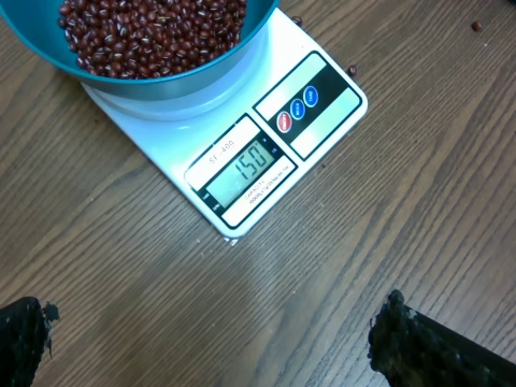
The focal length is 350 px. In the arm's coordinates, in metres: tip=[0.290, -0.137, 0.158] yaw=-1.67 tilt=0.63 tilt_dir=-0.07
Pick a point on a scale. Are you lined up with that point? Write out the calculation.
Scale: at (234, 139)
Where the gripper would land if it went straight down: (217, 279)
Offset right in the image ≈ 0.011 m
Offset up in the image ≈ 0.101 m
Image right, in the arm's axes = (cos(yaw), sin(yaw)) = (cos(-1.67), sin(-1.67)) = (-0.099, -0.995)
Image up, in the arm's axes = (-sin(yaw), cos(yaw)) = (0.995, -0.099)
Move = offset right × image right + offset up × image up = 0.011 × (-0.099, -0.995) + 0.101 × (0.995, -0.099) = (0.099, -0.021) m
Goal = tip + move = (0.290, -0.137) + (0.099, -0.021) = (0.389, -0.158) m
Distance to move = √(0.099² + (-0.021)²) = 0.101 m
Lined up (within 0.02 m)? 0.101 ≥ 0.02, so no
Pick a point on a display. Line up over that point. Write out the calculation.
Display: at (240, 173)
Where the gripper would land if it went straight down: (217, 279)
Offset right in the image ≈ 0.016 m
Offset up in the image ≈ 0.076 m
Image right, in the arm's axes = (cos(yaw), sin(yaw)) = (cos(-1.67), sin(-1.67)) = (-0.099, -0.995)
Image up, in the arm's axes = (-sin(yaw), cos(yaw)) = (0.995, -0.099)
Move = offset right × image right + offset up × image up = 0.016 × (-0.099, -0.995) + 0.076 × (0.995, -0.099) = (0.074, -0.023) m
Goal = tip + move = (0.290, -0.137) + (0.074, -0.023) = (0.364, -0.160) m
Distance to move = √(0.074² + (-0.023)²) = 0.077 m
Lined up before the move (within 0.02 m)? 0.077 ≥ 0.02, so no
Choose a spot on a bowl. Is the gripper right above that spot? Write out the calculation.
Bowl: at (34, 26)
Where the gripper would land if it went straight down: (217, 279)
Offset right in the image ≈ -0.108 m
Offset up in the image ≈ 0.147 m
Image right, in the arm's axes = (cos(yaw), sin(yaw)) = (cos(-1.67), sin(-1.67)) = (-0.099, -0.995)
Image up, in the arm's axes = (-sin(yaw), cos(yaw)) = (0.995, -0.099)
Move = offset right × image right + offset up × image up = -0.108 × (-0.099, -0.995) + 0.147 × (0.995, -0.099) = (0.157, 0.093) m
Goal = tip + move = (0.290, -0.137) + (0.157, 0.093) = (0.447, -0.044) m
Distance to move = √(0.157² + 0.093²) = 0.182 m
Lined up (within 0.02 m)? 0.182 ≥ 0.02, so no
